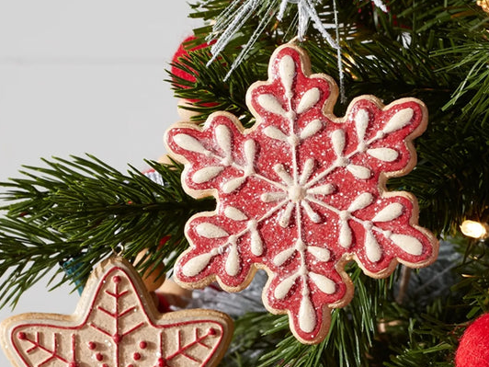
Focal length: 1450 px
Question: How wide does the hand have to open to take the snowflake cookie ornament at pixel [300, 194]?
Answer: Looks like 11.0 cm.

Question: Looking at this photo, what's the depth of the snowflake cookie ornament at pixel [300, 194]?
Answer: Depth: 56.8 cm.

